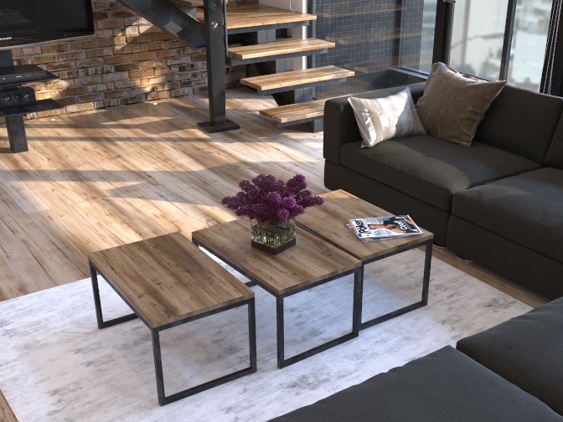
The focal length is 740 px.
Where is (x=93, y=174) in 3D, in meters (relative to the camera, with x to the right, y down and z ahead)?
(-1.23, -0.24, 4.93)

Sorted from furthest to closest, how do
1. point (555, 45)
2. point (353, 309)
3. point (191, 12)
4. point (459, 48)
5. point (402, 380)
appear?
point (191, 12)
point (459, 48)
point (555, 45)
point (353, 309)
point (402, 380)

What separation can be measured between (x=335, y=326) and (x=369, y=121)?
1519 mm

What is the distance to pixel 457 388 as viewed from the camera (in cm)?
212

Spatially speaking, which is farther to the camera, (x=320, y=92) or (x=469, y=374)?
(x=320, y=92)

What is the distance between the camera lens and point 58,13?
201 inches

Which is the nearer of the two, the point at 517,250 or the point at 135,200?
the point at 517,250

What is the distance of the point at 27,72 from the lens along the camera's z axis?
4970mm

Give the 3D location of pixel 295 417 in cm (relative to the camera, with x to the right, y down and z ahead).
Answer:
(4, 57, 202)

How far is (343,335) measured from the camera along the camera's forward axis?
306 centimetres

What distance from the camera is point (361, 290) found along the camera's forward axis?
3016 millimetres

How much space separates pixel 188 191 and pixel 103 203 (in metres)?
0.52

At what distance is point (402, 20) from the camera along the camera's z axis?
5.54 metres

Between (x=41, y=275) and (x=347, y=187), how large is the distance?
1783 millimetres

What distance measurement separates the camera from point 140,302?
2630 millimetres

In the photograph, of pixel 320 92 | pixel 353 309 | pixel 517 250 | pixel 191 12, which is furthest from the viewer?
pixel 320 92

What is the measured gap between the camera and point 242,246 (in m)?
3.05

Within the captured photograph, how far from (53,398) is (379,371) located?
47.9 inches

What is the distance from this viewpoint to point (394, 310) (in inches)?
128

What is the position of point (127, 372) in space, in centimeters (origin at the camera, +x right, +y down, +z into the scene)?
(-59, 62, 283)

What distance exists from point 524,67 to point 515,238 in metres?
1.78

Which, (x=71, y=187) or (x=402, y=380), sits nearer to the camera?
(x=402, y=380)

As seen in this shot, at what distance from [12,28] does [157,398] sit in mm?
3219
